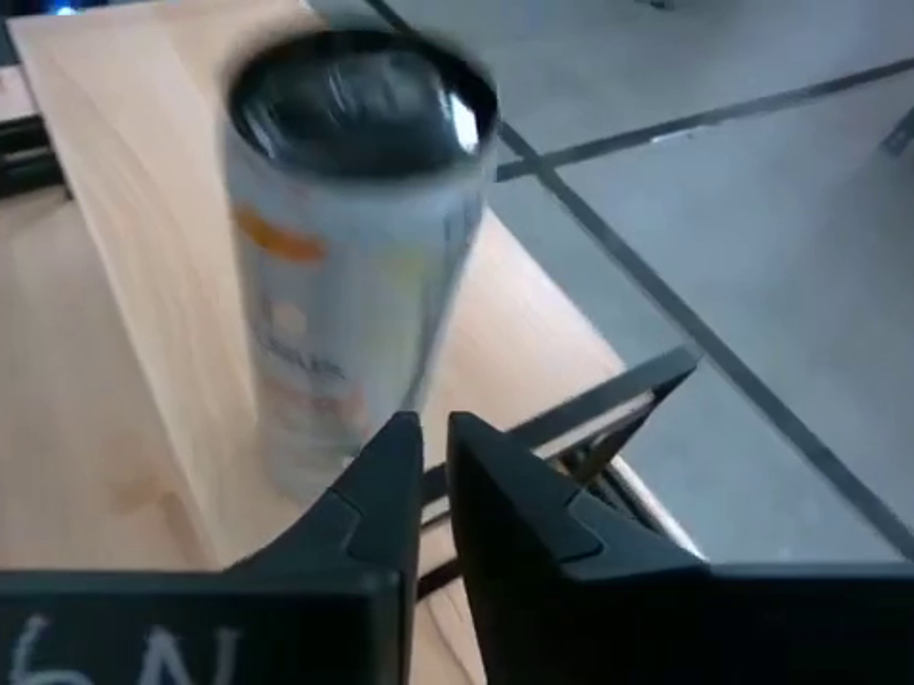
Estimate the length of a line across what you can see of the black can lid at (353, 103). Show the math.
Actual size ≈ 5.6 cm
Endpoints: (229, 103), (496, 103)
Size in the image = 496 − 229 = 267 px
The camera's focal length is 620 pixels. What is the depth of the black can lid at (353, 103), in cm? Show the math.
Distance = focal length × actual size ÷ size in the image = 620 × 5.6 ÷ 267 = 13.0 cm
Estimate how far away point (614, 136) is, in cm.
214.4
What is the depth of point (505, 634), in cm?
7.5
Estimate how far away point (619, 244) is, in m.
1.820
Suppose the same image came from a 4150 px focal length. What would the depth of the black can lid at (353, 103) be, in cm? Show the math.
Distance = focal length × actual size ÷ size in the image = 4150 × 5.6 ÷ 267 = 87.0 cm
